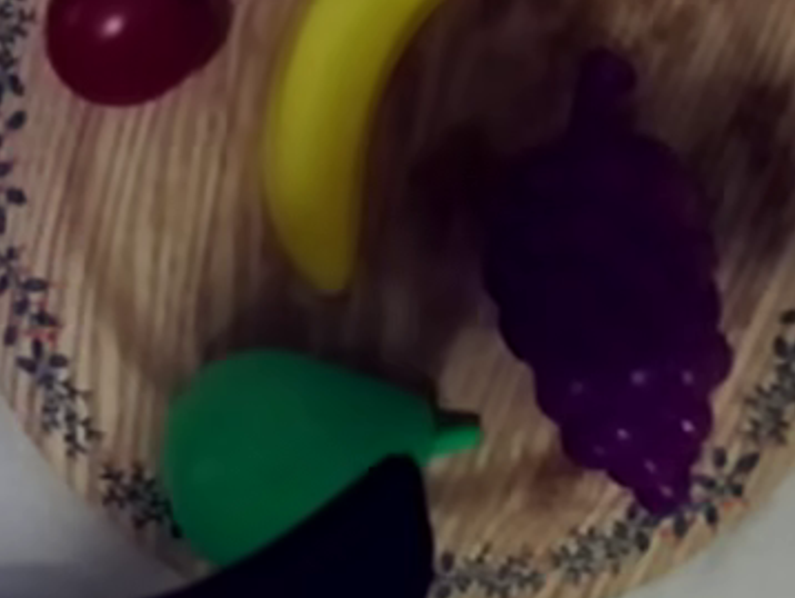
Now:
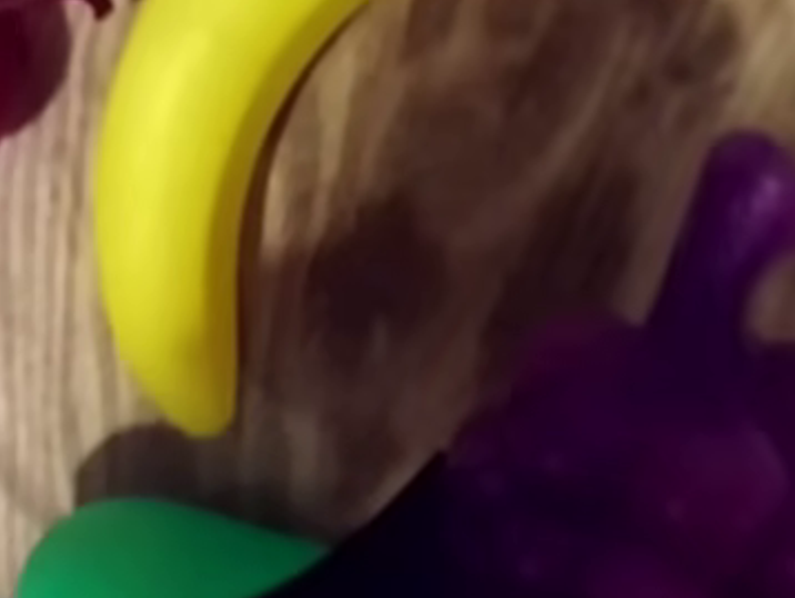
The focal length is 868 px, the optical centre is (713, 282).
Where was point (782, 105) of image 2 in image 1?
[731, 54]
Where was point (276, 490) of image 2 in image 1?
[370, 348]
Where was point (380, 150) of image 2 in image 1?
[461, 89]
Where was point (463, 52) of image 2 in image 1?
[518, 23]
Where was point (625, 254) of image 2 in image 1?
hidden
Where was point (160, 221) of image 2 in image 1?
[327, 119]
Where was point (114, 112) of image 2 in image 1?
[300, 45]
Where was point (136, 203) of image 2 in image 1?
[311, 106]
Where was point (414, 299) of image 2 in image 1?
[482, 194]
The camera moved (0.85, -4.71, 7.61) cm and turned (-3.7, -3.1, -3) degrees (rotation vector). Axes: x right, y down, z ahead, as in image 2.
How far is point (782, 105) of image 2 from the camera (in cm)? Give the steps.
Match in image 1: (731, 54)
Lens distortion: small
Corrected for the turn = (731, 54) rotated by (3.7, 3.1, 3) degrees = (793, -5)
Disparity in y = -5 - 105 = -110 px
Pixels from centre = -5 - 282 = -287 px
Depth = (focal length · move down - pixels from centre · move ahead) / disparity = (868 · (-4.71) - (-287) · 7.61) / (-110) = (-4088.28 - (-2184.07)) / (-110) = -1904.21 / (-110) = 17.3 cm
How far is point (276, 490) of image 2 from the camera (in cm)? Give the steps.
Match in image 1: (370, 348)
Lens distortion: too large to triangulate
Depth by eye ≈ 17.0 cm
